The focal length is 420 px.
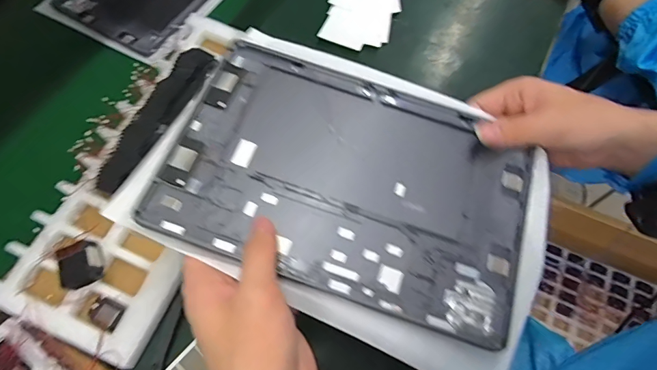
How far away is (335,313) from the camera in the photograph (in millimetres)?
269

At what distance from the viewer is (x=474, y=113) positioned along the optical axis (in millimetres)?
329

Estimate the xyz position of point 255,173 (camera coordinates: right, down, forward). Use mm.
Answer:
(-53, -9, 299)

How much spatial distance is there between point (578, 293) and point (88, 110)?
105.2 centimetres

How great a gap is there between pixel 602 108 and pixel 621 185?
0.286 feet

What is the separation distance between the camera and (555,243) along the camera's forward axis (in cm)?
102.8

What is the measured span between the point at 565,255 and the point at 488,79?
2.274 ft

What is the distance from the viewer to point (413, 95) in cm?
33.2

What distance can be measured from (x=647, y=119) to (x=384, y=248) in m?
0.225

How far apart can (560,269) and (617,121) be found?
32.29 inches

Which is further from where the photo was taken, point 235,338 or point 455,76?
point 455,76

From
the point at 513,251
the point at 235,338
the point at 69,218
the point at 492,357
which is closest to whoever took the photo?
the point at 235,338

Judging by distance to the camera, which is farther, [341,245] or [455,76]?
[455,76]

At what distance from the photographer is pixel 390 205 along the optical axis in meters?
0.298

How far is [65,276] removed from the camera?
35.7 cm

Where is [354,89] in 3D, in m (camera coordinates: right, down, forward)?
(0.021, -0.076, 0.332)

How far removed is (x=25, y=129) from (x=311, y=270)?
423mm

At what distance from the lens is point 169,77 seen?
1.502 feet

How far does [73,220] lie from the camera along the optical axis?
40.2 centimetres

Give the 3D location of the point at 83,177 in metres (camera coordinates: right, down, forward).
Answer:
(-0.243, -0.007, 0.412)

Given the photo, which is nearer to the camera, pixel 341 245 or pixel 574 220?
pixel 341 245

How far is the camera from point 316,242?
0.931 ft

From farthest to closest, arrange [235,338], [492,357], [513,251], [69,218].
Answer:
1. [69,218]
2. [513,251]
3. [492,357]
4. [235,338]
